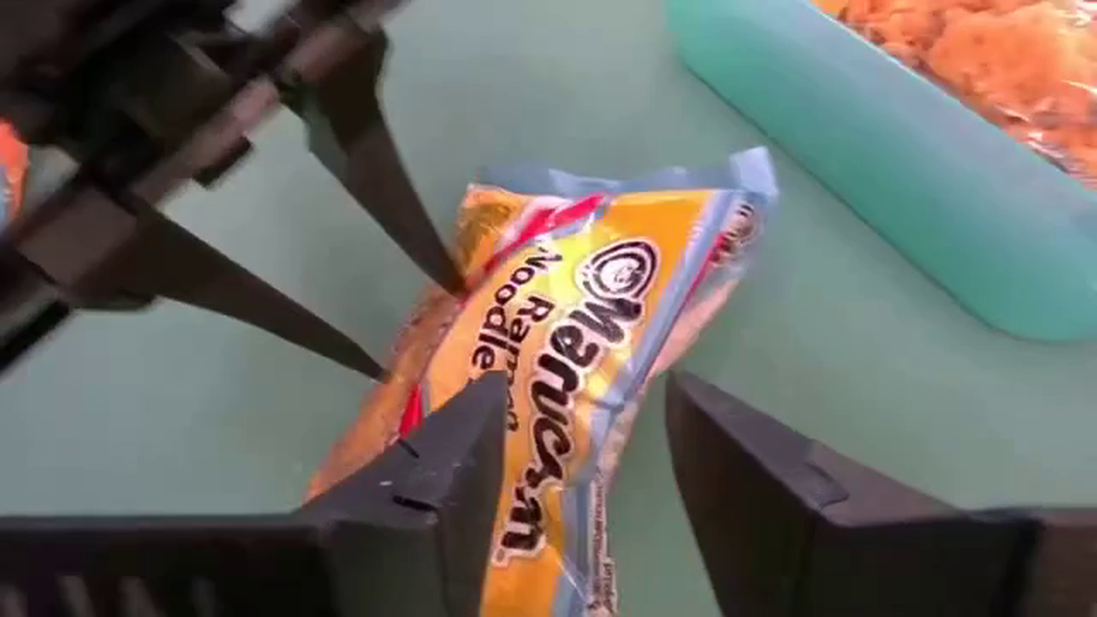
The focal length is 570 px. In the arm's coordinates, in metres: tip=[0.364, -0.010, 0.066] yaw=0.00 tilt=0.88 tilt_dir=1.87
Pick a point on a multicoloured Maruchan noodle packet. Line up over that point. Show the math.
Multicoloured Maruchan noodle packet: pixel (604, 263)
Going straight down, the gripper lands at: (617, 424)
Gap right in the image: about -0.002 m
Gap up in the image: about 0.042 m
Image right, in the arm's axes = (cos(yaw), sin(yaw)) = (cos(0.00), sin(0.00)) = (1.000, 0.000)
Image up, in the arm's axes = (-sin(yaw), cos(yaw)) = (0.000, 1.000)
Move = gap right * image right + gap up * image up = -0.002 * (1.000, 0.000) + 0.042 * (0.000, 1.000) = (-0.002, 0.042) m
New position = tip + move = (0.364, -0.010) + (-0.002, 0.042) = (0.362, 0.032) m
Length of the move = sqrt((-0.002)^2 + 0.042^2) = 0.042 m
Lined up before the move (within 0.02 m)? 0.042 >= 0.02, so no
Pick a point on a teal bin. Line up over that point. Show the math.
Teal bin: pixel (984, 215)
Going straight down, the gripper lands at: (617, 424)
Gap right in the image: about 0.084 m
Gap up in the image: about 0.044 m
Image right, in the arm's axes = (cos(yaw), sin(yaw)) = (cos(0.00), sin(0.00)) = (1.000, 0.000)
Image up, in the arm's axes = (-sin(yaw), cos(yaw)) = (0.000, 1.000)
Move = gap right * image right + gap up * image up = 0.084 * (1.000, 0.000) + 0.044 * (0.000, 1.000) = (0.084, 0.044) m
New position = tip + move = (0.364, -0.010) + (0.084, 0.044) = (0.448, 0.034) m
Length of the move = sqrt(0.084^2 + 0.044^2) = 0.095 m
Lined up before the move (within 0.02 m)? 0.095 >= 0.02, so no
